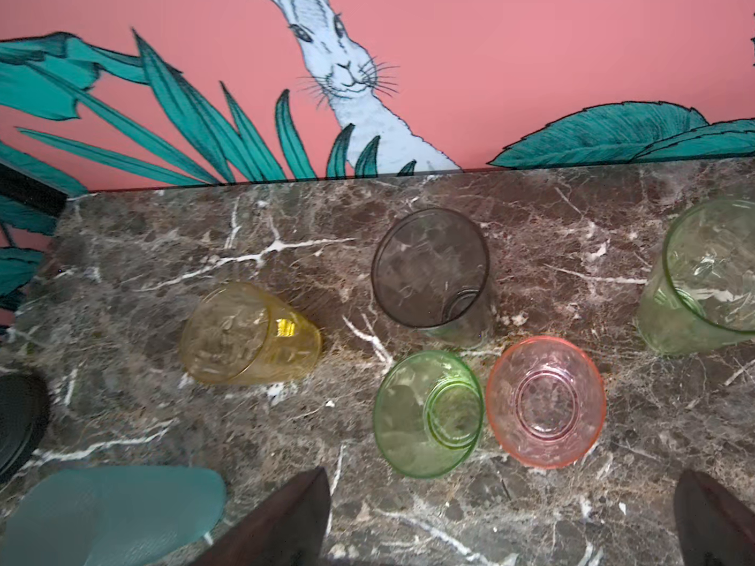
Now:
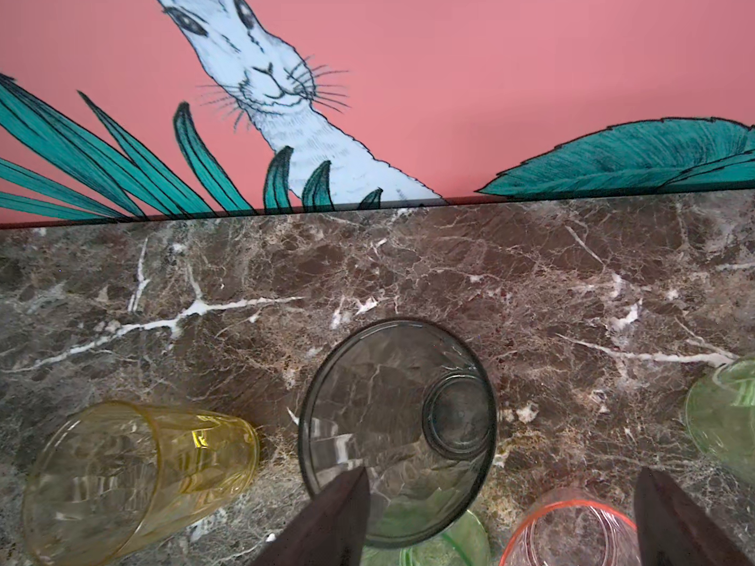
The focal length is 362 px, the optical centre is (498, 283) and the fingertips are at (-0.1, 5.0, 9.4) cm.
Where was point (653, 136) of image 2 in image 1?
[618, 116]
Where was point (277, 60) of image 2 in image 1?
[354, 58]
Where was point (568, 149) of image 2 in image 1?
[556, 126]
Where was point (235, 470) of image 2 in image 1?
[307, 349]
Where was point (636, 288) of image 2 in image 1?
[606, 231]
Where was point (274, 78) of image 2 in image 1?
[350, 71]
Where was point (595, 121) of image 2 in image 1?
[574, 106]
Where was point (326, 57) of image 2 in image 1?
[387, 57]
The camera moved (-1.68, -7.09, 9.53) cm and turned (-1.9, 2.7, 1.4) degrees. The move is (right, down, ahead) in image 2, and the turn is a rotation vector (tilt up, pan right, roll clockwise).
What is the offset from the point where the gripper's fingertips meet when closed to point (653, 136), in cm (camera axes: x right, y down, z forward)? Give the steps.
In image 1: (618, 116)
Lens distortion: small
Without the rotation = (618, 116) rotated by (1.9, -2.7, -1.4) degrees = (597, 101)
Shift in x = 597 - 653 = -56 px
Pixels from centre = 597 - 498 = 99 px
Depth = (focal length * move right - pixels from centre * move ahead) / shift = (362 * (-1.68) - 99 * 9.53) / (-56) = (-608.16 - 943.47) / (-56) = -1551.63 / (-56) = 27.7 cm
Right of the camera ≈ 11.8 cm
Down from the camera ≈ -10.6 cm
Offset = (right, down, depth) - fingertips = (11.8, -10.6, 27.7) - (-0.1, 5.0, 9.4) = (11.9, -15.6, 18.3) cm
Between the fingers? no
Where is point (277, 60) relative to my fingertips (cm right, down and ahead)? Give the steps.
In image 1: (354, 58)
Lens distortion: small
Without the rotation = (354, 58) rotated by (1.9, -2.7, -1.4) degrees = (325, 40)
Shift in x = 325 - 277 = 48 px
Pixels from centre = 325 - 498 = -173 px
Depth = (focal length * move right - pixels from centre * move ahead) / shift = (362 * (-1.68) - (-173) * 9.53) / 48 = (-608.16 - (-1648.69)) / 48 = 1040.53 / 48 = 21.7 cm
Right of the camera ≈ -13.3 cm
Down from the camera ≈ -12.6 cm
Offset = (right, down, depth) - fingertips = (-13.3, -12.6, 21.7) - (-0.1, 5.0, 9.4) = (-13.2, -17.6, 12.3) cm
Between the fingers? no
